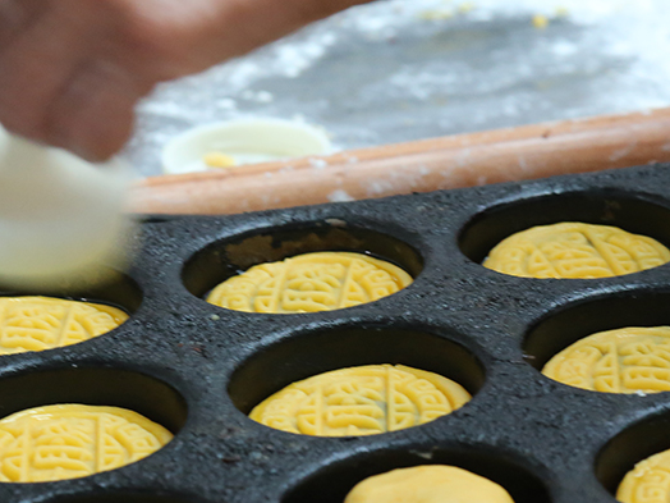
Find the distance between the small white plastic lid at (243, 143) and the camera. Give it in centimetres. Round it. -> approx. 83 cm
